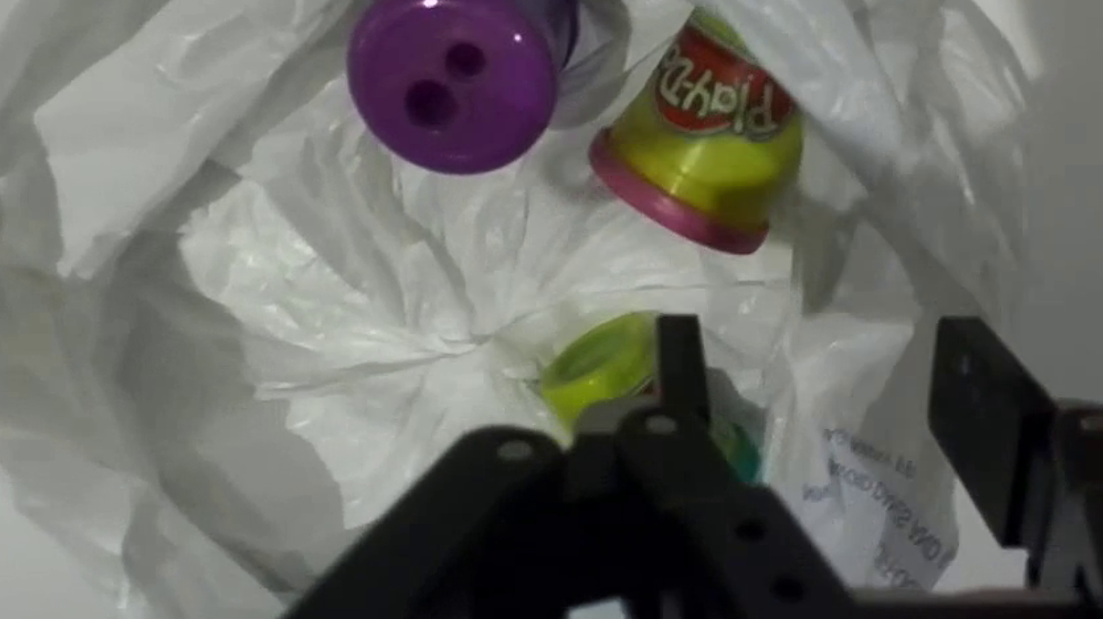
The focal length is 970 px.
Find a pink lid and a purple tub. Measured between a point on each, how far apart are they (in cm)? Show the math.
Pink lid: at (674, 207), depth ≈ 23.0 cm
Purple tub: at (470, 95), depth ≈ 20.7 cm
Gap in the image plane ≈ 5.0 cm
Depth gap = 23.0 - 20.7 = 2.3 cm
Distance = √(gap in the image plane² + depth gap²) = √(5.0² + 2.3²) = 5.5 cm
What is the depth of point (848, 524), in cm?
24.3
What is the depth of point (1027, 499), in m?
0.133
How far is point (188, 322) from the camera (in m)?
0.307
